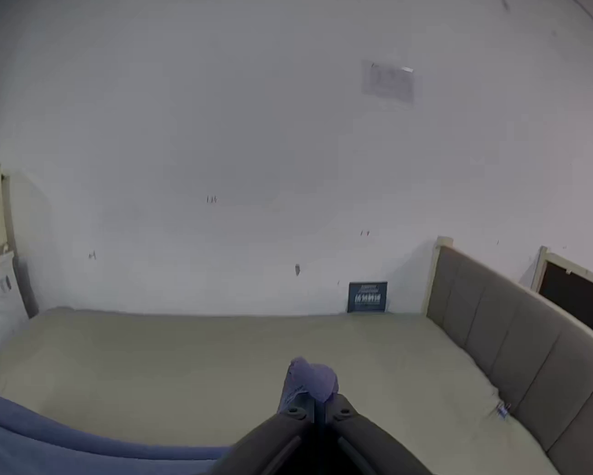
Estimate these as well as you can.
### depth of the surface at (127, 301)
105.1 centimetres

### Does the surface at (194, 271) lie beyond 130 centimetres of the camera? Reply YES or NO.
NO

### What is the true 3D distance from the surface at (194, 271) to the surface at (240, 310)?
26.5 centimetres

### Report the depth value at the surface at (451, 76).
89.1 centimetres

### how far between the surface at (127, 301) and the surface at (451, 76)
178.8 centimetres

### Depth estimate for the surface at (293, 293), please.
108.3 centimetres

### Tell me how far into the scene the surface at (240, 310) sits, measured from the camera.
108.5 centimetres

